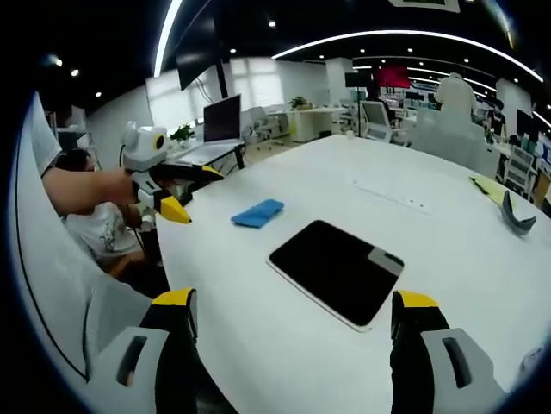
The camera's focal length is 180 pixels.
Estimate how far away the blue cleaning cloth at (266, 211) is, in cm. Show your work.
Real size ≈ 12.2 cm
Edges: (241, 225), (283, 203)
Size in the image = √((283 − 241)² + (225 − 203)²) = 47 px
Depth = focal length × real size ÷ size in the image = 180 × 12.2 ÷ 47 = 46.7 cm
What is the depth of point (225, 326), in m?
0.238
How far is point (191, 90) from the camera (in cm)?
320.6
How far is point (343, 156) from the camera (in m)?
0.772
